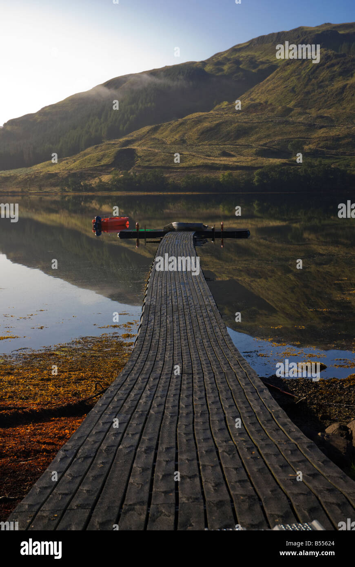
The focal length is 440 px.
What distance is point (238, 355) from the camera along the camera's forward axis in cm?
1239

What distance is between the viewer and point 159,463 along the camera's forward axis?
6188 millimetres

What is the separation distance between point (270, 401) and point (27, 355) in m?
12.6

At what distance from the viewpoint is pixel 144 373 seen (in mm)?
11148

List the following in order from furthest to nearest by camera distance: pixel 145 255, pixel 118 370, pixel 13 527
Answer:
pixel 145 255, pixel 118 370, pixel 13 527

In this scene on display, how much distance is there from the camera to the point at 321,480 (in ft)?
18.3

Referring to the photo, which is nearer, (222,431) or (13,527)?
(13,527)

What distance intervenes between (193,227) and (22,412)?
32700 mm

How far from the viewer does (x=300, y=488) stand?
5.41m

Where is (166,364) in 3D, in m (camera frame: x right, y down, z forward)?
(-0.29, 2.19, 11.79)

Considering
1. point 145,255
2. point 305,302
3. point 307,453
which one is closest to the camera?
point 307,453

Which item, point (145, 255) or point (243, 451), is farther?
point (145, 255)

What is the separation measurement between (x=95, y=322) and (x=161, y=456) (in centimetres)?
1696

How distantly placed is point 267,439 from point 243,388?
270 cm

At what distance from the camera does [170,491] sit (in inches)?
213

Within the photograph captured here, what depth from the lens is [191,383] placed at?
10148 millimetres

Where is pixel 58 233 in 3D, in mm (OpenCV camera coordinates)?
(-15405, -6496, 56688)

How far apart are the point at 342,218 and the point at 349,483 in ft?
241

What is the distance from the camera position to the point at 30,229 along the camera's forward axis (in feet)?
198

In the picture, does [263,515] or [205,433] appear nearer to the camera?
[263,515]

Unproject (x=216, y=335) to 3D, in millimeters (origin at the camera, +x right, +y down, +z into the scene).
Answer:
(1277, 1723, 14445)

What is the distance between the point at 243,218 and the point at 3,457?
64428mm

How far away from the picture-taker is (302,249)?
4462 centimetres
